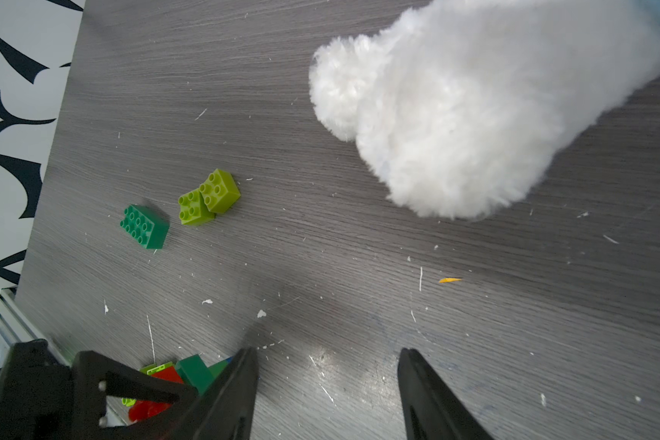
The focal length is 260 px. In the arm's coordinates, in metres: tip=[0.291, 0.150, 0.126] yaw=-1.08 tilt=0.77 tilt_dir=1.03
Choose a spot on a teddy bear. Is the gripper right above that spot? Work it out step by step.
Teddy bear: at (474, 102)
Where the gripper would land: (401, 311)
Gap right in the picture ≈ 0.050 m
Gap up in the picture ≈ 0.071 m
Picture right, in the arm's axes = (cos(yaw), sin(yaw)) = (cos(-1.08), sin(-1.08)) = (0.471, -0.882)
Picture up, in the arm's axes = (-sin(yaw), cos(yaw)) = (0.882, 0.471)
Move = gap right * picture right + gap up * picture up = 0.050 * (0.471, -0.882) + 0.071 * (0.882, 0.471) = (0.086, -0.011) m
Goal = tip + move = (0.291, 0.150) + (0.086, -0.011) = (0.377, 0.139) m
Distance to move = sqrt(0.086^2 + (-0.011)^2) = 0.087 m
Lined up (within 0.02 m)? 0.087 >= 0.02, so no
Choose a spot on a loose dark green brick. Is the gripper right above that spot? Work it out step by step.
Loose dark green brick: at (144, 225)
Where the gripper would land: (401, 311)
Gap right in the picture ≈ -0.307 m
Gap up in the picture ≈ 0.075 m
Picture right, in the arm's axes = (cos(yaw), sin(yaw)) = (cos(-1.08), sin(-1.08)) = (0.471, -0.882)
Picture up, in the arm's axes = (-sin(yaw), cos(yaw)) = (0.882, 0.471)
Move = gap right * picture right + gap up * picture up = -0.307 * (0.471, -0.882) + 0.075 * (0.882, 0.471) = (-0.078, 0.306) m
Goal = tip + move = (0.291, 0.150) + (-0.078, 0.306) = (0.213, 0.456) m
Distance to move = sqrt((-0.078)^2 + 0.306^2) = 0.316 m
Lined up (within 0.02 m)? 0.316 >= 0.02, so no
